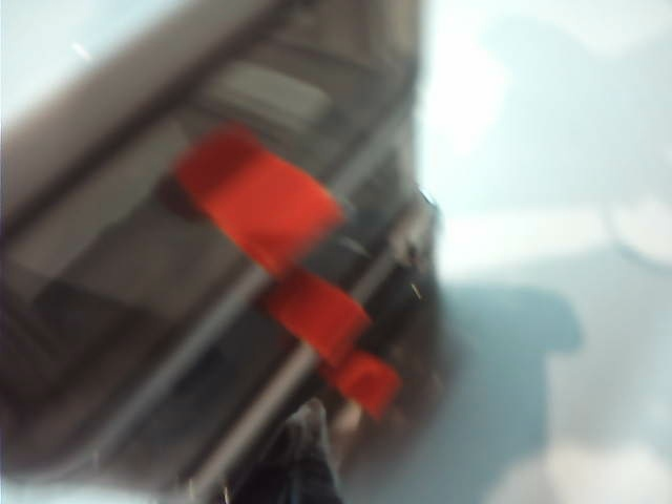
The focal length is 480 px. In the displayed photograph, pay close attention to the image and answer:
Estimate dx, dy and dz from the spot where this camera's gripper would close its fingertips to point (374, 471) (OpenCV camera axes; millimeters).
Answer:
(20, 41, 78)

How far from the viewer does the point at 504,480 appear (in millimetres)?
163

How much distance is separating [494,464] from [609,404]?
46 mm

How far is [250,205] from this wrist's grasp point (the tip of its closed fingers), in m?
0.048

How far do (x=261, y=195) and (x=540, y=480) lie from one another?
5.43 inches

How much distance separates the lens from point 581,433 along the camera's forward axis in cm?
16.6

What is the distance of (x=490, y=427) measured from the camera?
0.566 feet

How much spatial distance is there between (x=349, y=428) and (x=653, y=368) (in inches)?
4.44

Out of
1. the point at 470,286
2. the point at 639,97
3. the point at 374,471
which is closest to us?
the point at 374,471

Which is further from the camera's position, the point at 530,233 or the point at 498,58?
the point at 498,58

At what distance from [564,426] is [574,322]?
0.133ft

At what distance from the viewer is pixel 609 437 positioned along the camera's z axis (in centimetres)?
16.3

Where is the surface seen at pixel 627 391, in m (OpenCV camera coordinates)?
(0.100, 0.049, 0.170)

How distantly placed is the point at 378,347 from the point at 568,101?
0.166 metres

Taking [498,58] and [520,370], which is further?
[498,58]

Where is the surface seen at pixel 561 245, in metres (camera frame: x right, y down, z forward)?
(0.093, -0.003, 0.205)

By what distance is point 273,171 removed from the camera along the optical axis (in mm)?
94

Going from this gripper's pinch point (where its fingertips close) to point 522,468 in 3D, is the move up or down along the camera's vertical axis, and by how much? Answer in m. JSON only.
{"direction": "down", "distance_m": 0.036}

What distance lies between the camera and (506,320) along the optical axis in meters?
0.192

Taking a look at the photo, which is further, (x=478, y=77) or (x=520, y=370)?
(x=478, y=77)

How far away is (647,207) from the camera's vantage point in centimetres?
20.7

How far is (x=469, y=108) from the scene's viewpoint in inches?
10.24

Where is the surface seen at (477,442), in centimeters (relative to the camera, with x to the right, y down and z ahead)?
(4.7, 6.8, 17.1)

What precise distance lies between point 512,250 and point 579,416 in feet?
0.234

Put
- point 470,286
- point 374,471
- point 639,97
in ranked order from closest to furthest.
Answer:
point 374,471 → point 470,286 → point 639,97

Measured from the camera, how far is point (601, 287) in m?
0.192
